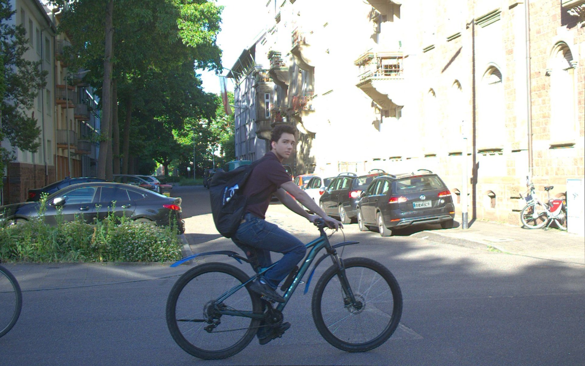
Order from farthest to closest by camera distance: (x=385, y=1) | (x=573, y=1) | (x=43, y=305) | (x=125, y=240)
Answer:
(x=385, y=1)
(x=573, y=1)
(x=125, y=240)
(x=43, y=305)

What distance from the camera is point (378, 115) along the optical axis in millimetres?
43311

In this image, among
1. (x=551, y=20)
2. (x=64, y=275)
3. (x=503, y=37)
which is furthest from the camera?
(x=503, y=37)

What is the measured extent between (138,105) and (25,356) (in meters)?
65.1

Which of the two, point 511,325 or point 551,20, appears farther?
point 551,20

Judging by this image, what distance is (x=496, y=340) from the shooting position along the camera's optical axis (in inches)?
351

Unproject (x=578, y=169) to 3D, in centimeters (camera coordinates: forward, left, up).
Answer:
(2239, -618, 21)

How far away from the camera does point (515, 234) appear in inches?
880

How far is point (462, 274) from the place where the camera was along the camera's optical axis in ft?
47.2

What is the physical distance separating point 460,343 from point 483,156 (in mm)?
19919

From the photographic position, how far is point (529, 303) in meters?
10.9

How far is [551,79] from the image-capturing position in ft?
77.9

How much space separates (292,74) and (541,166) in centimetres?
4367

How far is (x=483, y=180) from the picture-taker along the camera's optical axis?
2804 centimetres

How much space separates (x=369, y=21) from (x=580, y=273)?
38.8m

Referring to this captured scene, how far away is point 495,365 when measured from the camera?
7.86 metres

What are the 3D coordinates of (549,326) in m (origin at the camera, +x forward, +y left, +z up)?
(9.54, -2.36, -1.34)

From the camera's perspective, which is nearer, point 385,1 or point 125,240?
point 125,240

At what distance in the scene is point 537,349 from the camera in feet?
27.9

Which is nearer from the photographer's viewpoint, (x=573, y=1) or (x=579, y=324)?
(x=579, y=324)

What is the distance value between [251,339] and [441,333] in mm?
1933

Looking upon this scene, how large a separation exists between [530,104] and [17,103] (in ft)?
74.8

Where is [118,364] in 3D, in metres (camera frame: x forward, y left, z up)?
(7.91, 1.31, -1.39)
